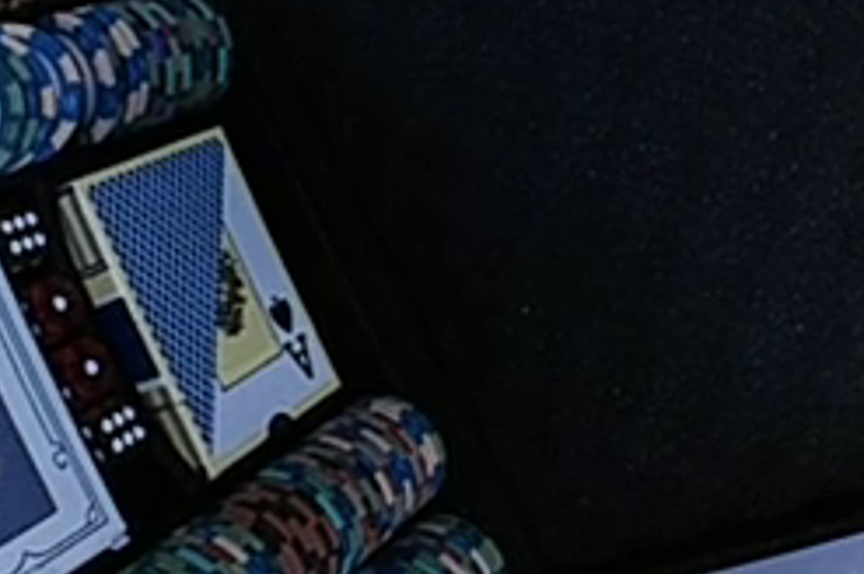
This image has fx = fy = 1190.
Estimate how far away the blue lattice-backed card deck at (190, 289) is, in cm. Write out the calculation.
Physical size ≈ 8.8 cm
Opposite edges: (131, 163), (261, 438)
Size in pixels = √((261 - 131)² + (438 - 163)²) = 304 px
Depth = focal length · physical size / size in pixels = 1190 · 8.8 / 304 = 34.4 cm
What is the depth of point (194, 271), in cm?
33.8
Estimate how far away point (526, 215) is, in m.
0.360
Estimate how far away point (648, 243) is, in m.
0.344
